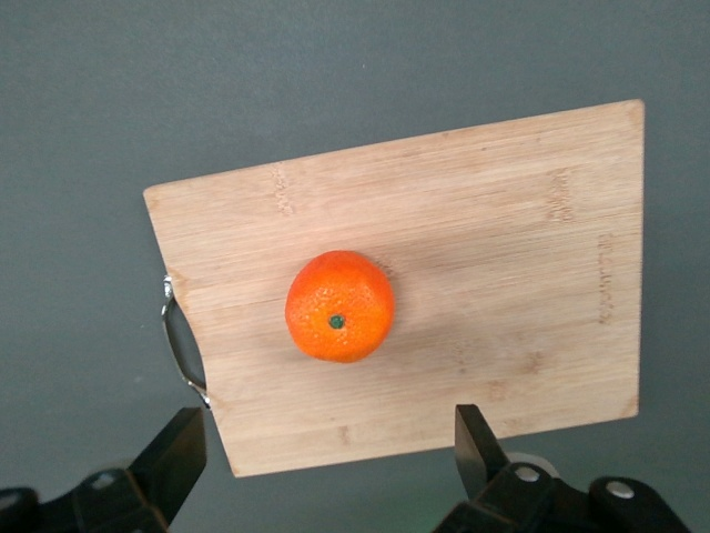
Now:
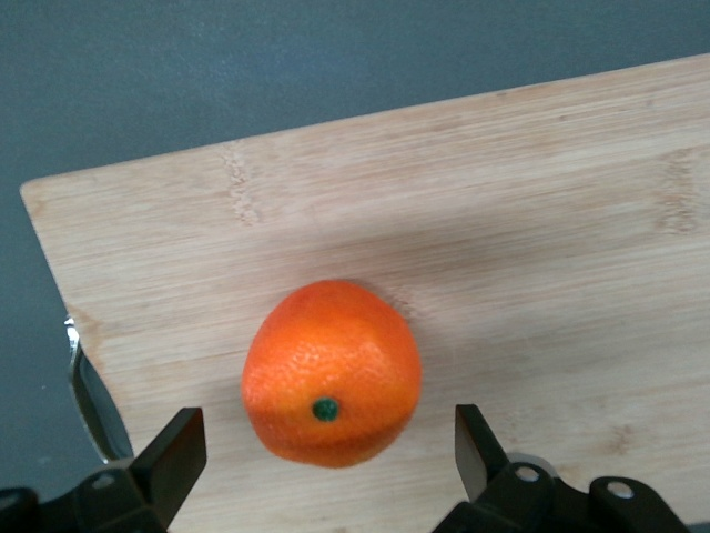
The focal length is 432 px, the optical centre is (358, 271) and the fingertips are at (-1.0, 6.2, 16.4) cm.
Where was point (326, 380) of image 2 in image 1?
[337, 303]
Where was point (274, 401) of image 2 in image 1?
[306, 316]
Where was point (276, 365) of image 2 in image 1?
[308, 295]
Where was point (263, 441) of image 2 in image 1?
[298, 344]
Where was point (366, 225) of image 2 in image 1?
[361, 216]
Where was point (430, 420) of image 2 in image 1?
[404, 347]
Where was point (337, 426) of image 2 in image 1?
[343, 331]
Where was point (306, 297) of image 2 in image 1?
[324, 258]
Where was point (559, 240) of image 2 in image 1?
[485, 226]
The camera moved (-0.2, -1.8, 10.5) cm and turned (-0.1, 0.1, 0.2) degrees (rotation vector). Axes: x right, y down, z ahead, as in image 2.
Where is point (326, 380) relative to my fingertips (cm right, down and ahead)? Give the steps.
In image 1: (337, 303)
Lens distortion: small
Without the rotation = (337, 303) rotated by (0.1, -0.1, -0.2) degrees = (336, 302)
Disparity in y = 302 - 380 = -78 px
Pixels from centre = 302 - 271 = 31 px
Depth = (focal length · move down - pixels from centre · move ahead) / disparity = (432 · (-1.8) - 31 · 10.5) / (-78) = (-777.6 - 325.5) / (-78) = -1103.1 / (-78) = 14.1 cm
Right of the camera = (x - centre x) · depth / focal length = (326 - 358) · 14.1 / 432 = -1.0 cm
Down from the camera = (y - centre y) · depth / focal length = (380 - 271) · 14.1 / 432 = 3.6 cm
From the fingertips = (right, down, depth) - fingertips = (-1.0, 3.6, 14.1) - (-1.0, 6.2, 16.4) = (0.0, -2.6, -2.3) cm
Would the fingertips close on that exact spot? no
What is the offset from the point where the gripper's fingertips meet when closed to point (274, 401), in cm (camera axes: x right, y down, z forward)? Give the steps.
In image 1: (306, 316)
Lens distortion: small
Without the rotation = (306, 316) rotated by (0.1, -0.1, -0.2) degrees = (305, 315)
Disparity in y = 315 - 401 = -86 px
Pixels from centre = 315 - 271 = 44 px
Depth = (focal length · move down - pixels from centre · move ahead) / disparity = (432 · (-1.8) - 44 · 10.5) / (-86) = (-777.6 - 462) / (-86) = -1239.6 / (-86) = 14.4 cm
Right of the camera = (x - centre x) · depth / focal length = (274 - 358) · 14.4 / 432 = -2.8 cm
Down from the camera = (y - centre y) · depth / focal length = (401 - 271) · 14.4 / 432 = 4.3 cm
From the fingertips = (right, down, depth) - fingertips = (-2.8, 4.3, 14.4) - (-1.0, 6.2, 16.4) = (-1.8, -1.9, -2.0) cm
Would the fingertips close on that exact spot? no
